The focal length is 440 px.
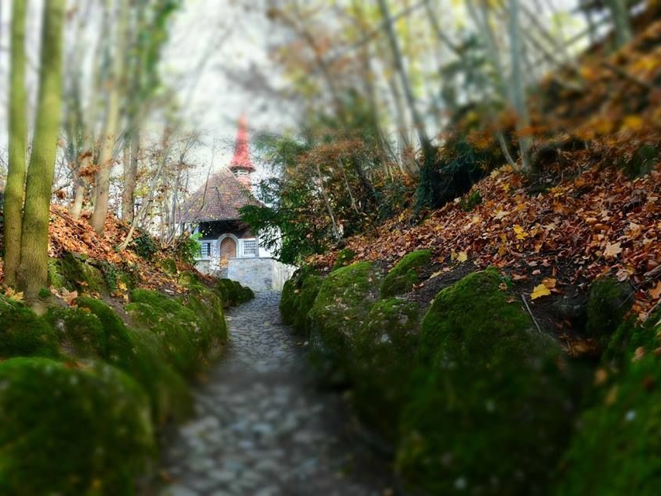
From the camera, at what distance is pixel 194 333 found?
13.4ft

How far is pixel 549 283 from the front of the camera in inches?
146

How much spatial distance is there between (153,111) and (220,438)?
95.6 inches

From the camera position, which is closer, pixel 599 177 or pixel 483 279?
pixel 599 177

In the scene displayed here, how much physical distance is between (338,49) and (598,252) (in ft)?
10.1

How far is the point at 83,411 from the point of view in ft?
3.65

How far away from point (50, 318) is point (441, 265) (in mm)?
4117

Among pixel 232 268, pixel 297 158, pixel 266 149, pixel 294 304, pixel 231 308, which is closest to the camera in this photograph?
pixel 266 149

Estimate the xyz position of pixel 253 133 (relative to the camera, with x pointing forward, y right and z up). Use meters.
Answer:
(3.45, -0.60, 0.89)

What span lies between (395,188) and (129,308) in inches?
194

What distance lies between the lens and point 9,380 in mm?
1222

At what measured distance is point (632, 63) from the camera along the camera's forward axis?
1057mm

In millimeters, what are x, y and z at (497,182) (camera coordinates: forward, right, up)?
(4790, 1831, 716)

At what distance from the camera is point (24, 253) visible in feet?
14.4

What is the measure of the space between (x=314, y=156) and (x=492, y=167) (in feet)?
7.52

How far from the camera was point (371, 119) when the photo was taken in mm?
2305

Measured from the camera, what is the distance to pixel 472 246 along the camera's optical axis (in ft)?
17.7

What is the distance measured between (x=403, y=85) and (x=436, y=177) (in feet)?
16.5

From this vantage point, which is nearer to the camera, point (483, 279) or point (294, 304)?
point (483, 279)

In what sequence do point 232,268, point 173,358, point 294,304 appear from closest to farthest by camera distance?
point 173,358 < point 294,304 < point 232,268

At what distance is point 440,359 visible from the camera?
302cm

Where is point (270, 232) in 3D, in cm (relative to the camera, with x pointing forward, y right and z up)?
(1506, -205, 52)

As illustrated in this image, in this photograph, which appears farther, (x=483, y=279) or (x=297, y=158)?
(x=297, y=158)
